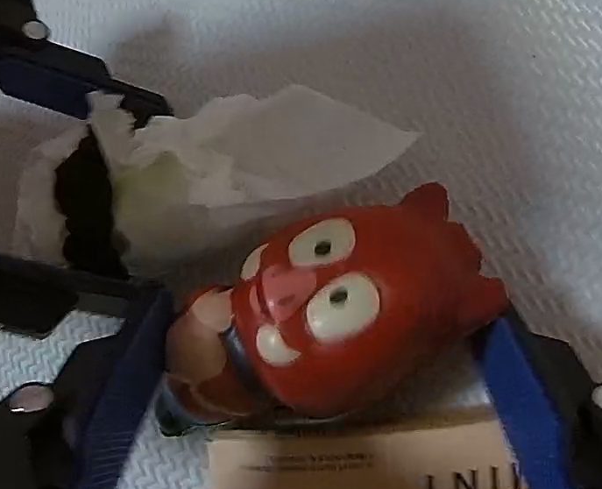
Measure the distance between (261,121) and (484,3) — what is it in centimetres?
7.8

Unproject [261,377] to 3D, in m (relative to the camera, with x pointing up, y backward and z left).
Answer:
(-0.025, -0.100, 0.007)

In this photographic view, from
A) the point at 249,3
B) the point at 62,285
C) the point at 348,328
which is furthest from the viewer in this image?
the point at 249,3

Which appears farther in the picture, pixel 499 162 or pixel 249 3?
pixel 249 3

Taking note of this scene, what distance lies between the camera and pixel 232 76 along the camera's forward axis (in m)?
0.158

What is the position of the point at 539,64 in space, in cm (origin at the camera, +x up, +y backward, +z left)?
(4.8, -13.3, -6.6)

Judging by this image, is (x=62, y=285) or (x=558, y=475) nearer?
(x=558, y=475)

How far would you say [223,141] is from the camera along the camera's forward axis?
12.3 cm

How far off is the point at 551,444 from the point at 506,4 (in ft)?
0.405

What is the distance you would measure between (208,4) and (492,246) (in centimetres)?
12.2

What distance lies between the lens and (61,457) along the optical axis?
7.1 cm

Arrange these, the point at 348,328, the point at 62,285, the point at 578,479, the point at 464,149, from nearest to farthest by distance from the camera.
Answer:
the point at 578,479 < the point at 348,328 < the point at 62,285 < the point at 464,149

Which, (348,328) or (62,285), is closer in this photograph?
(348,328)

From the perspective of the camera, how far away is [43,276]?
0.360 ft

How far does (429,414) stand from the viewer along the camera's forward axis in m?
0.117

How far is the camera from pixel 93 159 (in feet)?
0.397

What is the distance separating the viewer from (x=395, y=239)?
9.7 cm

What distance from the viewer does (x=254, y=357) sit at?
9.8 cm

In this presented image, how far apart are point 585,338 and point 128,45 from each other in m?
0.169

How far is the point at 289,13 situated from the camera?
15.9 centimetres

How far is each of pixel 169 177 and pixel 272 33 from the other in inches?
2.74

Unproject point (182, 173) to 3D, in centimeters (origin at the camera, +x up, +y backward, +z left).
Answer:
(1.5, -11.5, 2.6)

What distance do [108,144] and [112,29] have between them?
85mm
